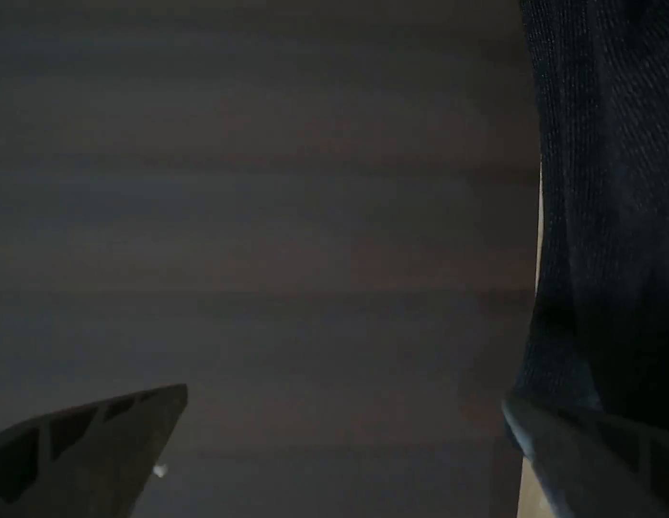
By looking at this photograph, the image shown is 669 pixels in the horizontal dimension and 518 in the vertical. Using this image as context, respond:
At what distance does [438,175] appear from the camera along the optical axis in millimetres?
768

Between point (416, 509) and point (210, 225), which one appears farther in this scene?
point (416, 509)

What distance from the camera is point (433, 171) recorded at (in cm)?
76.6

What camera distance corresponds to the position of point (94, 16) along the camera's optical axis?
2.189 ft

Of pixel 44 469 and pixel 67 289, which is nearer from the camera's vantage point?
pixel 44 469

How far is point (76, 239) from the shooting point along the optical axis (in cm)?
69.2

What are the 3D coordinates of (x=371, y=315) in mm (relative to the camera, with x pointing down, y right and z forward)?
(93, 61, 765)

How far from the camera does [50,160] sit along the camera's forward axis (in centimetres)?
67.8

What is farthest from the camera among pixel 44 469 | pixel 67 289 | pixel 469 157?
pixel 469 157

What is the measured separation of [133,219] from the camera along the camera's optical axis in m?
0.702

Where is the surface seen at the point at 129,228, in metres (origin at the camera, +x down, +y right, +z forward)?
(-0.047, -0.314, 0.702)

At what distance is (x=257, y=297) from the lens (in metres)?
0.737

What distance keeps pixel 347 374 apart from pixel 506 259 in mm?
339

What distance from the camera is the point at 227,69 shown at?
70.2 cm

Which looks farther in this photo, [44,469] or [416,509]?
[416,509]

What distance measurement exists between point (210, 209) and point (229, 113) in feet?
0.491

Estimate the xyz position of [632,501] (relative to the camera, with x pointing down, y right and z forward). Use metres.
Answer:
(0.037, 0.046, 0.064)

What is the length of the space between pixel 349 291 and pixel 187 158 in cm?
32.8

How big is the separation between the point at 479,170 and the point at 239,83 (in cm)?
41.6

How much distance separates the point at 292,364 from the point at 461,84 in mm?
542

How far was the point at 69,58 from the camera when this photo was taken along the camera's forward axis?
2.189 feet

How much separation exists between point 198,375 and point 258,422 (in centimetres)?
12.2

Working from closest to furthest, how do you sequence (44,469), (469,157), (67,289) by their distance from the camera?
1. (44,469)
2. (67,289)
3. (469,157)
